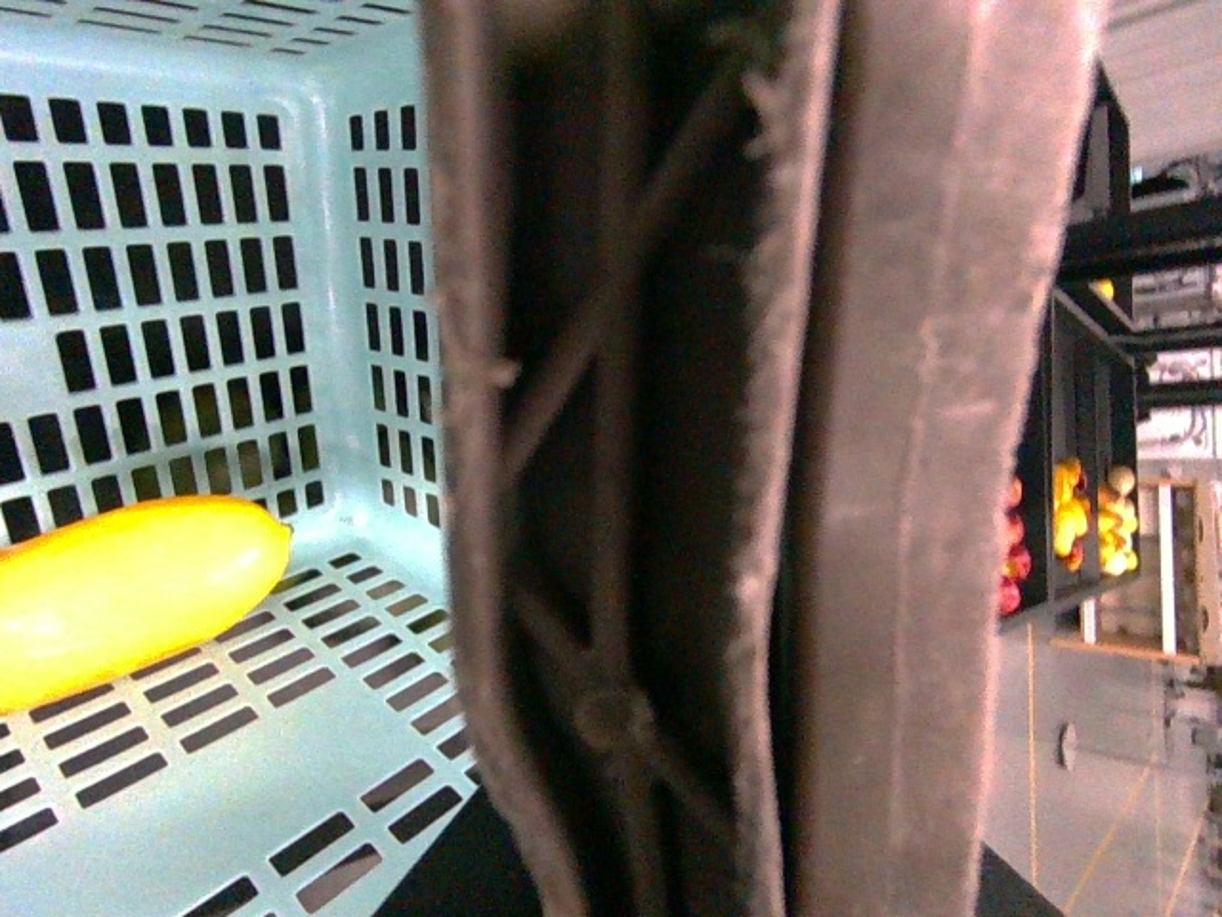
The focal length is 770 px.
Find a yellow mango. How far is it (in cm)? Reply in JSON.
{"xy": [134, 595], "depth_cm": 24.2}
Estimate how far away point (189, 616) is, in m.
0.255
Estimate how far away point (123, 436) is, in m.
0.279
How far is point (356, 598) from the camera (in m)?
0.317
